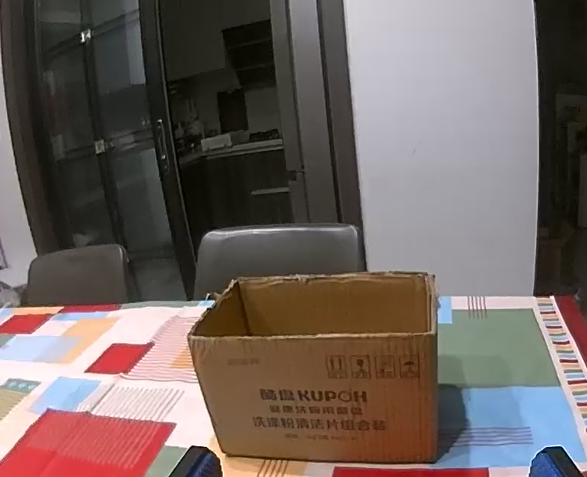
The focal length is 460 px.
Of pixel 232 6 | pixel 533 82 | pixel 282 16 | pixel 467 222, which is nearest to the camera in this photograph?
pixel 533 82

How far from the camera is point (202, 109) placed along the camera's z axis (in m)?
4.13

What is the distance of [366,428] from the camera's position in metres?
0.41

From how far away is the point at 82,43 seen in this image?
1764 mm

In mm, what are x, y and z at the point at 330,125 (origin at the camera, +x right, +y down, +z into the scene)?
(115, -387, 1551)

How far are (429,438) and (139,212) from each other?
1.77 meters

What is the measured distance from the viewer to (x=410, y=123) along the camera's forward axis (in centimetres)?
141.6

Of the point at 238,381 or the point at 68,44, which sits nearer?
the point at 238,381

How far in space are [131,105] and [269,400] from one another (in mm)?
1679

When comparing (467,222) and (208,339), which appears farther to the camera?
(467,222)

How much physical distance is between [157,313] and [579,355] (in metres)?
0.75

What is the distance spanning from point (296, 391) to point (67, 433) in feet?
1.22

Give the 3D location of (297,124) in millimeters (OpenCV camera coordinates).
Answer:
(4, -447, 1788)

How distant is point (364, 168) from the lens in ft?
4.93

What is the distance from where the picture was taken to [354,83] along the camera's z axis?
4.676ft

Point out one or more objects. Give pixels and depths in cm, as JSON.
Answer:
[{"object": "table stand grey chairs", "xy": [280, 256], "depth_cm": 92.3}]

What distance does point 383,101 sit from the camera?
1417mm

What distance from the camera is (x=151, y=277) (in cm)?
204.4
